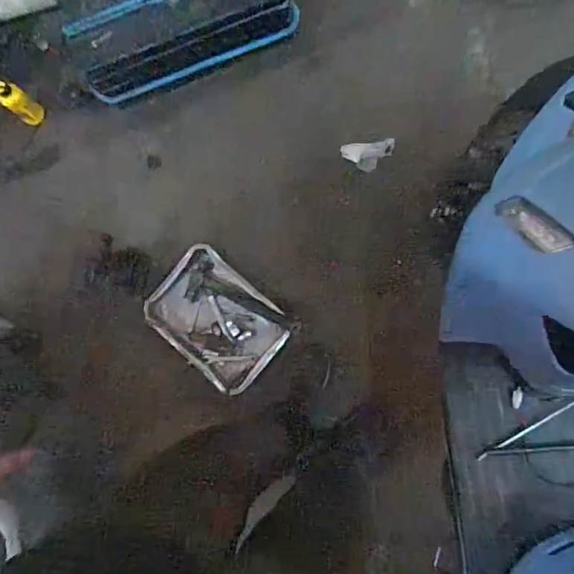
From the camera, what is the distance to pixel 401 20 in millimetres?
1151

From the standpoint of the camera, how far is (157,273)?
1.232 metres

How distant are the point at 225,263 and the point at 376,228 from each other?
40.1cm

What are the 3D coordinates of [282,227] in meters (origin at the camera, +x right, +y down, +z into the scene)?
(-0.013, -0.160, 1.228)

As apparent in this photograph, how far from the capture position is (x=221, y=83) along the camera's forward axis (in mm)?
1183

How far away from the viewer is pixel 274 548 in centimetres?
102.5

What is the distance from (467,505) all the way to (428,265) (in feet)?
1.607

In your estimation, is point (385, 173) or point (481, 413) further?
point (385, 173)

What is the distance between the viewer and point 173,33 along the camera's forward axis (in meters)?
1.101

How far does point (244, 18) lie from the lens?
1084 mm

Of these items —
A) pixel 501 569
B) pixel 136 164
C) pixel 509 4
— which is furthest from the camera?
pixel 136 164

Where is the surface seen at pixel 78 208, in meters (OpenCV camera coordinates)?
(-0.591, -0.222, 1.304)

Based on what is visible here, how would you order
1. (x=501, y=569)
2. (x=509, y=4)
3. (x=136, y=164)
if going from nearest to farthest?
(x=501, y=569) → (x=509, y=4) → (x=136, y=164)

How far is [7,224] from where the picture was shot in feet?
4.432

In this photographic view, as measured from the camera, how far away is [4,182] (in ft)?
4.372

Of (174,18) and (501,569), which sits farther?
(174,18)

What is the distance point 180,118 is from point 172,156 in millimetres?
100

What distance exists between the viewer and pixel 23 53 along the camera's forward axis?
1.233 metres

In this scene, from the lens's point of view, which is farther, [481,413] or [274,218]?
[274,218]

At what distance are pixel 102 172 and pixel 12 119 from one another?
28.7 centimetres

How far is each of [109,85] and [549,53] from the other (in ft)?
3.408

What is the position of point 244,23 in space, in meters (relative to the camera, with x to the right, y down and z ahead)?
(-0.100, -0.624, 1.091)

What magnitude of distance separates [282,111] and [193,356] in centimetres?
67.9
